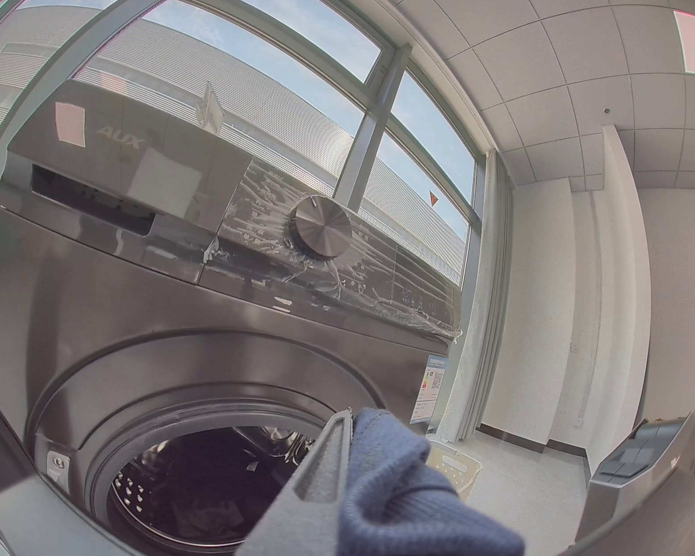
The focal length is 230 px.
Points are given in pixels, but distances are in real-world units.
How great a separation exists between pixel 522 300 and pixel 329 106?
2406 millimetres

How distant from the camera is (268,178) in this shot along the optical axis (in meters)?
0.187

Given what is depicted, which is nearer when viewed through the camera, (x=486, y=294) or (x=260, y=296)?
(x=260, y=296)

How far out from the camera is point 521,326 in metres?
1.931

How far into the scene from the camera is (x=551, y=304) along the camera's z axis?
1773mm

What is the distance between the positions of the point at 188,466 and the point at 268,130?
1.232 metres

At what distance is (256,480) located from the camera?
1.173ft

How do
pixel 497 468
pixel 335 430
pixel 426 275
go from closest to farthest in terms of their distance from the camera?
pixel 335 430 < pixel 426 275 < pixel 497 468

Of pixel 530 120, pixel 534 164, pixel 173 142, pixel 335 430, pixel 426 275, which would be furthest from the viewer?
pixel 534 164

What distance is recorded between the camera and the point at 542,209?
2.063 m

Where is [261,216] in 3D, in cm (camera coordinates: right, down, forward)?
(-6.9, -5.0, 17.8)

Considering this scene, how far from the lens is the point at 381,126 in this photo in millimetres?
1163

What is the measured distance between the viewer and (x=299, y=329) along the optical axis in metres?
0.201

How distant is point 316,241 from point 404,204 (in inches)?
54.53

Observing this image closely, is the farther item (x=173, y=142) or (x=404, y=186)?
(x=404, y=186)

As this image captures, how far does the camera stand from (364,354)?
0.244 meters

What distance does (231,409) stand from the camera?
165 mm

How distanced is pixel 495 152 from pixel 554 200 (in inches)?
34.62

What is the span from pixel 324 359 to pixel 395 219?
1283 mm

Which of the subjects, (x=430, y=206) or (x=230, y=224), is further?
(x=430, y=206)

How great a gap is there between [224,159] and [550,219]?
118.09 inches

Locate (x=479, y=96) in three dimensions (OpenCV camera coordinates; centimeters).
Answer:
(113.5, -161.0, 152.9)

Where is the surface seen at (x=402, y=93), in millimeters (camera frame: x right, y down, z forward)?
(403, -1392, 1433)
